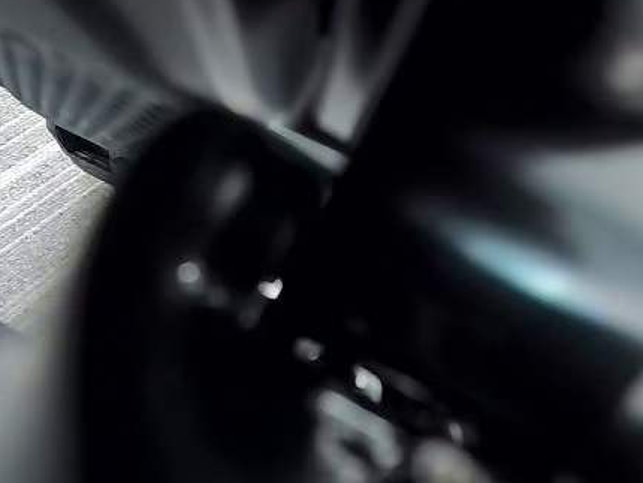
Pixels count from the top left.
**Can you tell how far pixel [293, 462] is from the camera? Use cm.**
Around 7.9 centimetres.

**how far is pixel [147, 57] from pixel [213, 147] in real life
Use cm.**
Roughly 1.4 centimetres.

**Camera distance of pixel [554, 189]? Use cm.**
Its depth is about 6.8 centimetres.

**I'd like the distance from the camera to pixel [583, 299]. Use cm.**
Somewhere near 7.6 centimetres.

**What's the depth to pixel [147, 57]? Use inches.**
That's 2.3 inches.

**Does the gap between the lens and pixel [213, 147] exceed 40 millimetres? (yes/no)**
Yes

